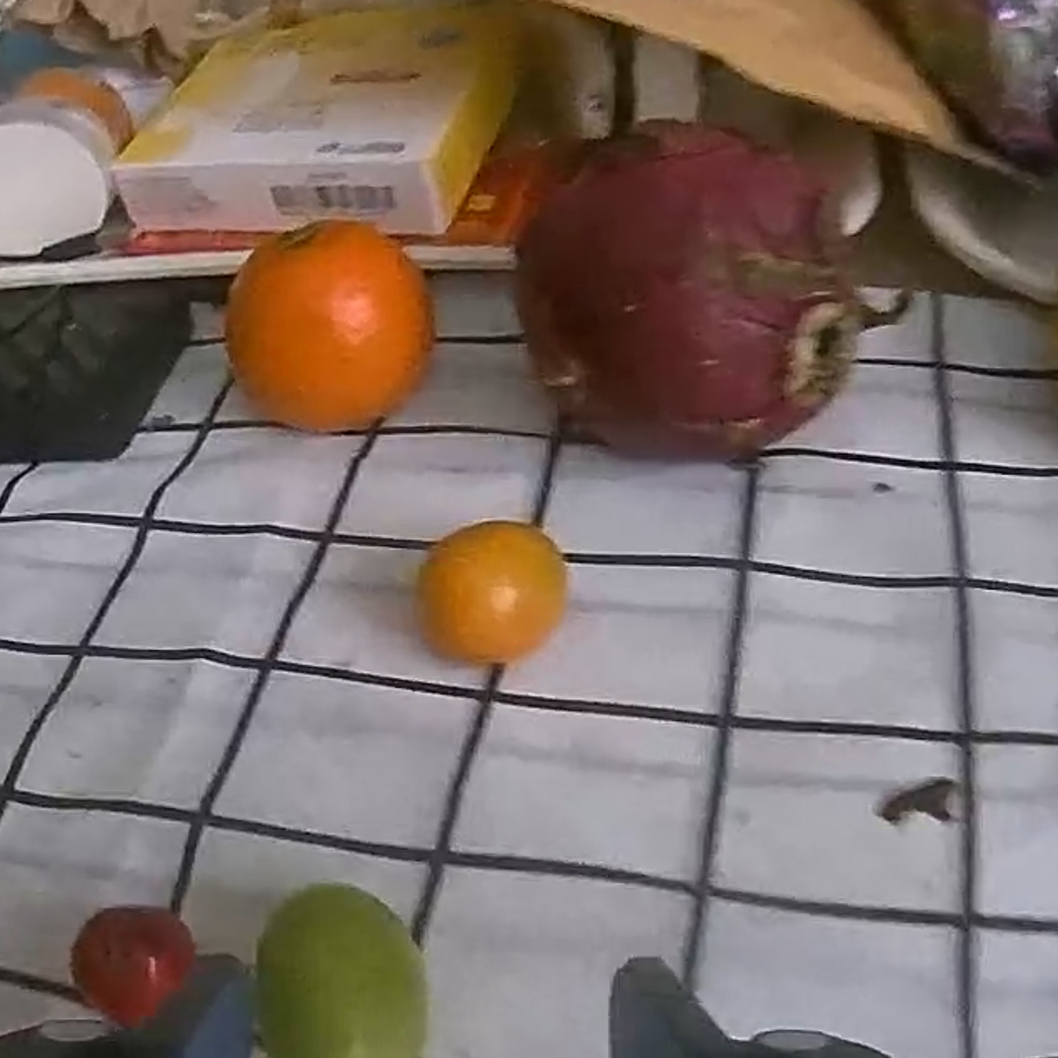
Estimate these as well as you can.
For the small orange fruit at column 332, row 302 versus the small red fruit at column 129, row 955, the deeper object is the small orange fruit.
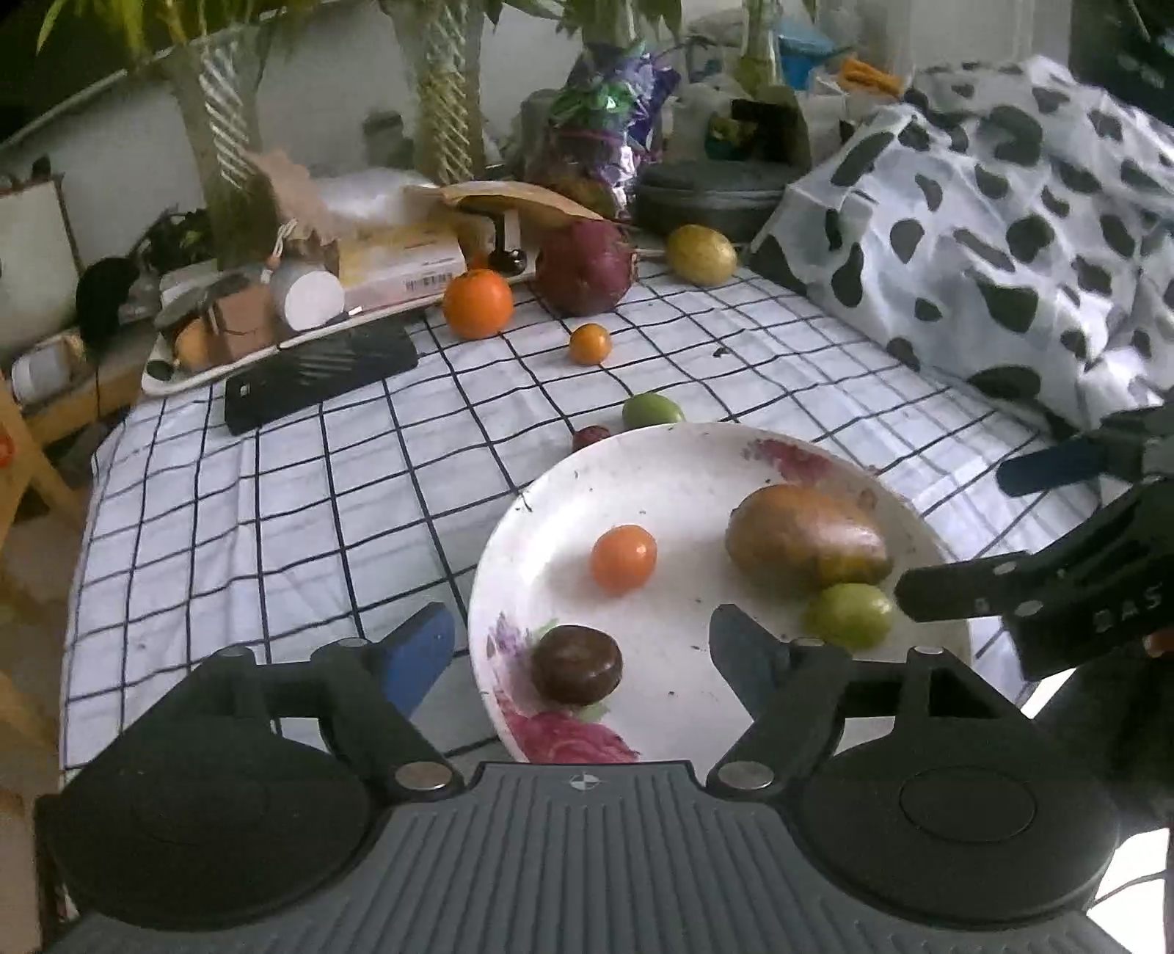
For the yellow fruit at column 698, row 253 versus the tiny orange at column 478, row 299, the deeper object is the yellow fruit.
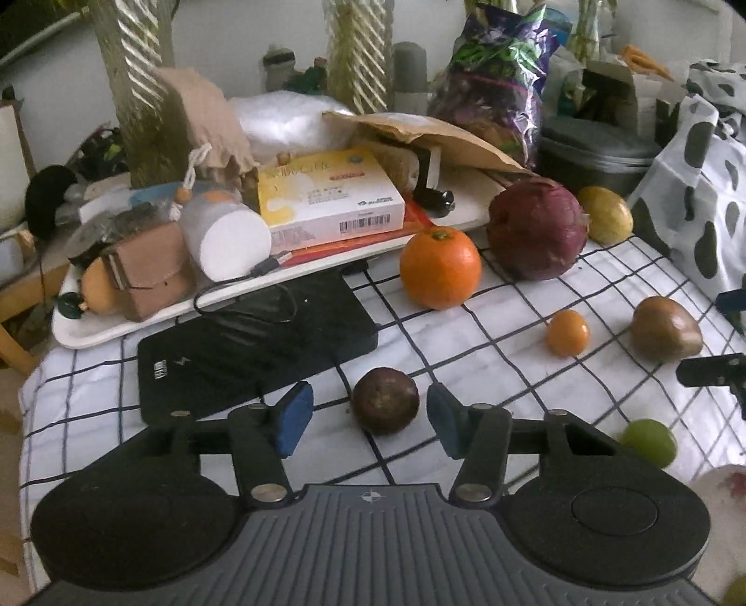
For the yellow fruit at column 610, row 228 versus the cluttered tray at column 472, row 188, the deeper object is the cluttered tray.
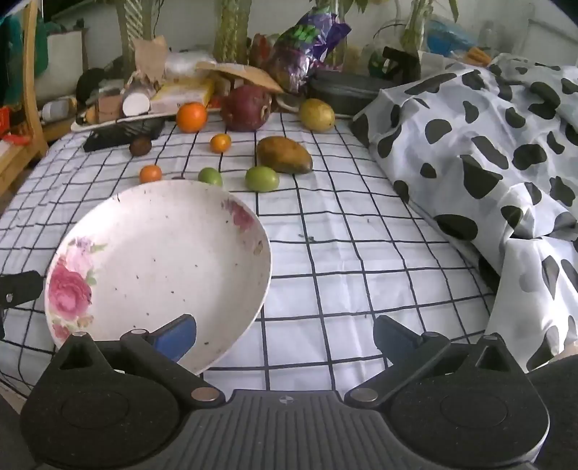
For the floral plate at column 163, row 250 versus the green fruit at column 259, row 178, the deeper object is the green fruit.
